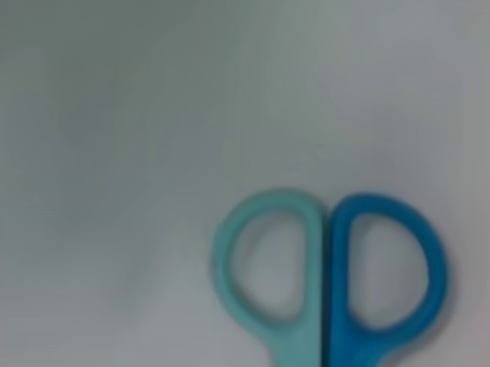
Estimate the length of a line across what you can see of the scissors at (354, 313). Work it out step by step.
Physical size ≈ 4.8 cm
Edge pixels: (230, 313), (438, 313)
Size in the image = 438 - 230 = 208 px
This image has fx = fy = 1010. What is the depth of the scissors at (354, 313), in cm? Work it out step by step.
Distance = focal length · physical size / size in the image = 1010 · 4.8 / 208 = 23.3 cm
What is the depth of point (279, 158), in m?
0.247
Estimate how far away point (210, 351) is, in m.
0.247
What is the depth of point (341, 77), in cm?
24.5
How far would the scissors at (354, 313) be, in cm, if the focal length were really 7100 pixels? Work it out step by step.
Distance = focal length · physical size / size in the image = 7100 · 4.8 / 208 = 163.8 cm
